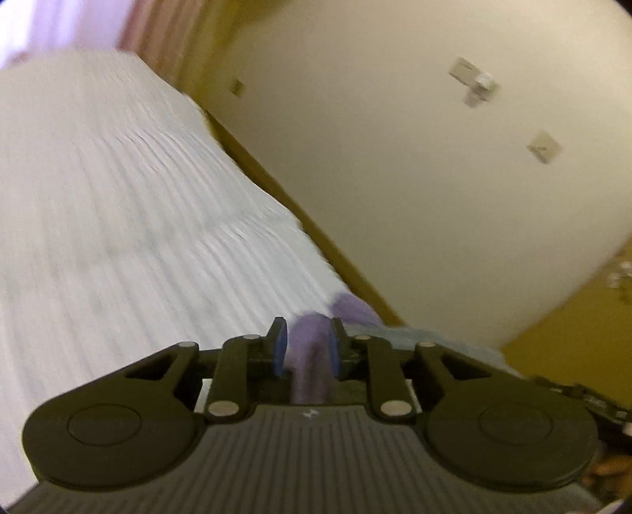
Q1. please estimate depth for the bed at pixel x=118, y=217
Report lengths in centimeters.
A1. 34cm

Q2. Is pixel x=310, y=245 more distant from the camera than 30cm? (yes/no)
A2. yes

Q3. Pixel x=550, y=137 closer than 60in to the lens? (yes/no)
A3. yes

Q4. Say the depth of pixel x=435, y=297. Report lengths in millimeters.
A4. 1145mm

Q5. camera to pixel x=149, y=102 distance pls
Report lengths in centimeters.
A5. 55cm

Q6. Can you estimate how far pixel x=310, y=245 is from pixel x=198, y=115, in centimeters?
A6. 43cm

